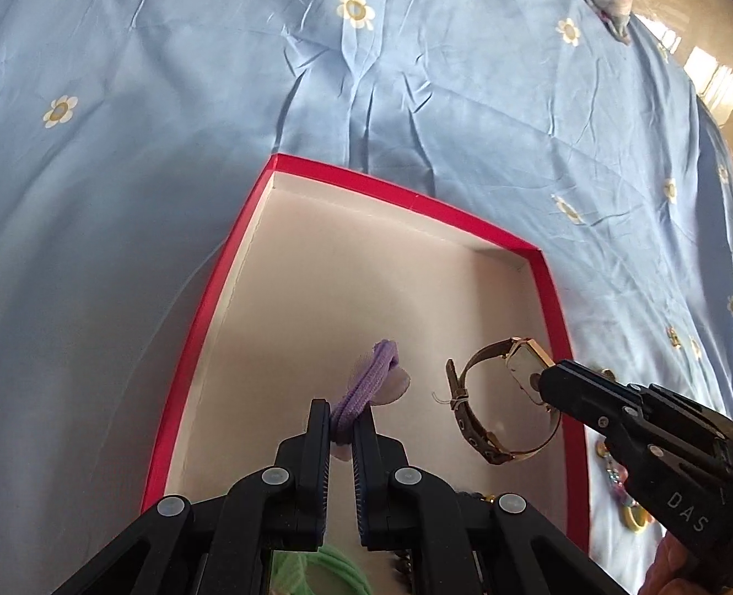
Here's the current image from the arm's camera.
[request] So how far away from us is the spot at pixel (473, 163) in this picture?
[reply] about 32.0 centimetres
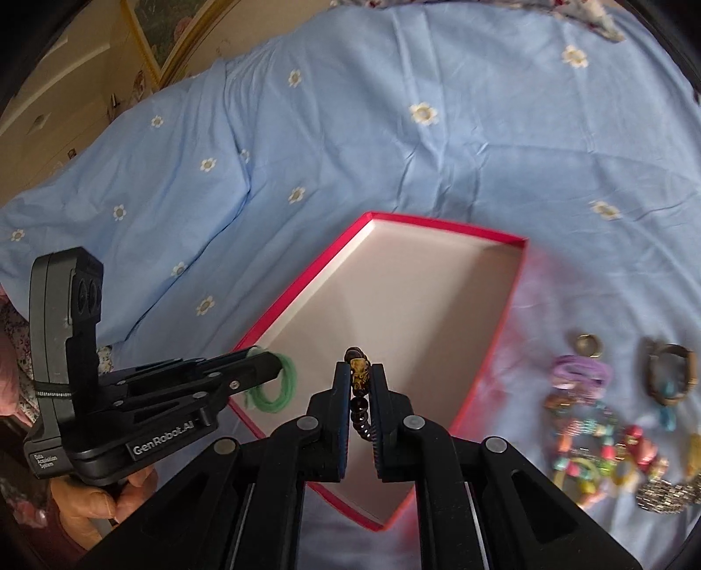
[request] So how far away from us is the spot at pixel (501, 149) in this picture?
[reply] about 33.2 centimetres
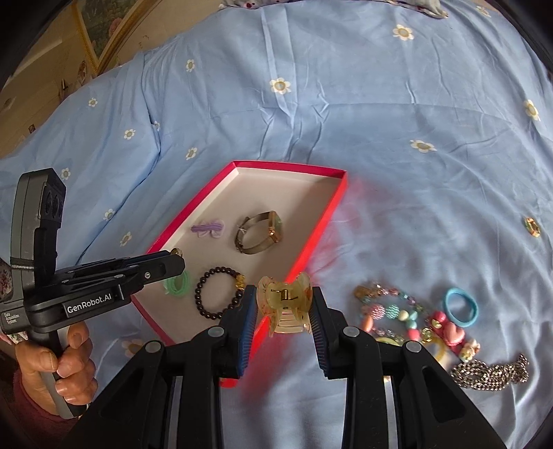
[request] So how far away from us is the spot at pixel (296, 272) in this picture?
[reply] about 19.8 centimetres
